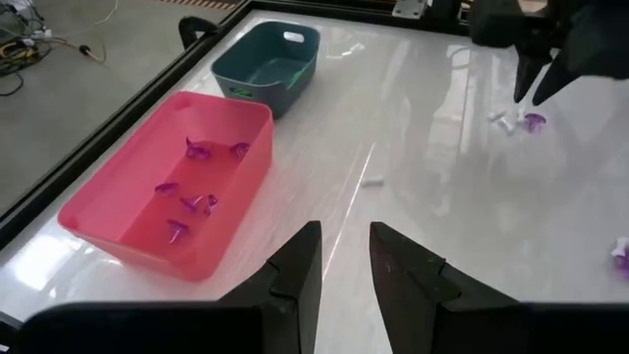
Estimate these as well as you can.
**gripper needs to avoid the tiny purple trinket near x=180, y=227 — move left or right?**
right

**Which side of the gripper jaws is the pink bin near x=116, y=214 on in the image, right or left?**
left

